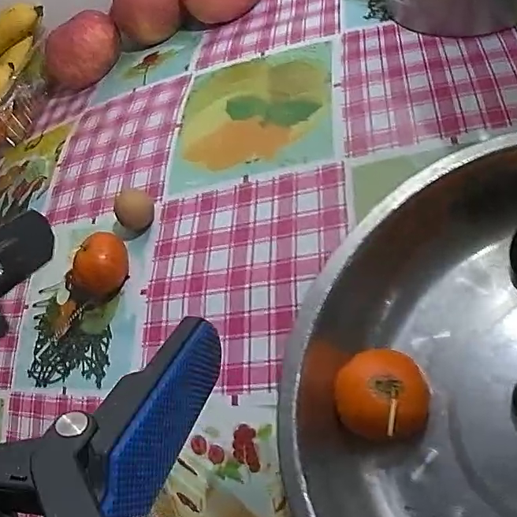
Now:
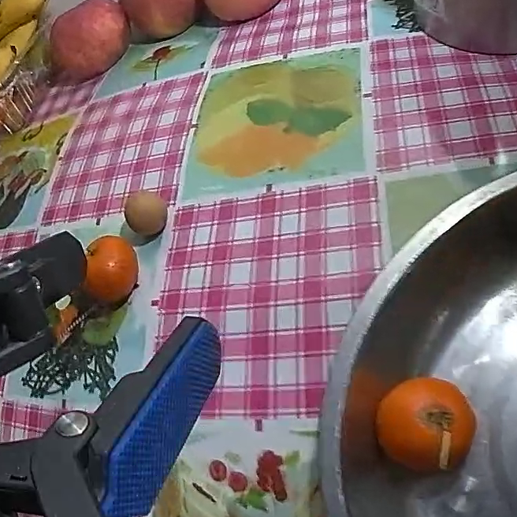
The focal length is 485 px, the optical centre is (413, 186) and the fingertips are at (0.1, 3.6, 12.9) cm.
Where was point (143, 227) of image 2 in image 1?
[132, 222]
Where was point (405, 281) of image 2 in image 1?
[358, 257]
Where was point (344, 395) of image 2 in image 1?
[300, 367]
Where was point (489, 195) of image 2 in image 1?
[440, 171]
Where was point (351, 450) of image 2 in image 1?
[308, 421]
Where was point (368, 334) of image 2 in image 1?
[324, 309]
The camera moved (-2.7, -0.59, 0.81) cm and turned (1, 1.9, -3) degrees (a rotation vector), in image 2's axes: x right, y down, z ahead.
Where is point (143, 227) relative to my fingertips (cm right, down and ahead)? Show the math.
Match in image 1: (132, 222)
Lens distortion: too large to triangulate
Depth ≈ 24.0 cm
Right of the camera ≈ -15.1 cm
Down from the camera ≈ 2.3 cm
Offset = (right, down, depth) - fingertips = (-15.1, 2.3, 24.0) - (0.1, 3.6, 12.9) = (-15.2, -1.3, 11.1) cm
Would closing now pinch that exact spot? no
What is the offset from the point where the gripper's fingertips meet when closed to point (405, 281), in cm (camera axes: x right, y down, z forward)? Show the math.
Match in image 1: (358, 257)
Lens distortion: small
Without the rotation = (358, 257) rotated by (-1, -1.9, 3) degrees = (338, 263)
Parallax in x = 338 - 405 = -67 px
Pixels from centre = 338 - 413 = -75 px
Depth = (focal length * move right - pixels from centre * move ahead) / parallax = (485 * (-2.7) - (-75) * 0.81) / (-67) = (-1309.5 - (-60.75)) / (-67) = -1248.75 / (-67) = 18.6 cm
Right of the camera = (x - centre x) * depth / focal length = (405 - 413) * 18.6 / 485 = -0.3 cm
Down from the camera = (y - centre y) * depth / focal length = (281 - 186) * 18.6 / 485 = 3.6 cm
Offset = (right, down, depth) - fingertips = (-0.3, 3.6, 18.6) - (0.1, 3.6, 12.9) = (-0.4, 0.0, 5.7) cm
Would closing now pinch that exact spot? no
